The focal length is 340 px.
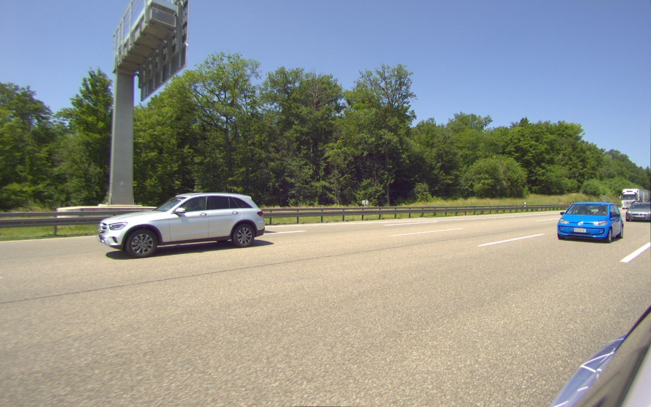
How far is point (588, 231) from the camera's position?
493 inches

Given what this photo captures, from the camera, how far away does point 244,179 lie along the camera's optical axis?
53826 millimetres

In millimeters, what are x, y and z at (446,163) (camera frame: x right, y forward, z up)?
(25573, 68901, 7157)

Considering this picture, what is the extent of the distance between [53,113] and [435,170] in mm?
63827

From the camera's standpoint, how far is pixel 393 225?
1958cm

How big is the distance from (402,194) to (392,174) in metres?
6.45

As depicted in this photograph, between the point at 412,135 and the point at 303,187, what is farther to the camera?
the point at 412,135

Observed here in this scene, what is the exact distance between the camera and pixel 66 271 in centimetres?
698

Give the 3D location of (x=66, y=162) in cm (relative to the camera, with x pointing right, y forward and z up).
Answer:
(-3277, 4326, 453)

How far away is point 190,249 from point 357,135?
48838mm

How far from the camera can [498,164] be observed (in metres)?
74.0

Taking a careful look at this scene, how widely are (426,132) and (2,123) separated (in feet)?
217

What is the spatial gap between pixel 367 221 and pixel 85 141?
132 ft

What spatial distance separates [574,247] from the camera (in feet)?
34.9

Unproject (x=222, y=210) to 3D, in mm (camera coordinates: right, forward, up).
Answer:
(-2958, 10076, -298)

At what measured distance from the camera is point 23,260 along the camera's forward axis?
27.0 ft

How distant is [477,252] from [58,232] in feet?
53.6

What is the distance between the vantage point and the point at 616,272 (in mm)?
6937

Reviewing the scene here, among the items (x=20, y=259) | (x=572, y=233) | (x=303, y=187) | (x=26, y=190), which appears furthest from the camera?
(x=303, y=187)

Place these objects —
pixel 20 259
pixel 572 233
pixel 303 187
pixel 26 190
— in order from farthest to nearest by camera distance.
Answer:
pixel 303 187 > pixel 26 190 > pixel 572 233 > pixel 20 259

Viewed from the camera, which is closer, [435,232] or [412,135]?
[435,232]

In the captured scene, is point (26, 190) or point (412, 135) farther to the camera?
point (412, 135)

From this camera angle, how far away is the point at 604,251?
975cm
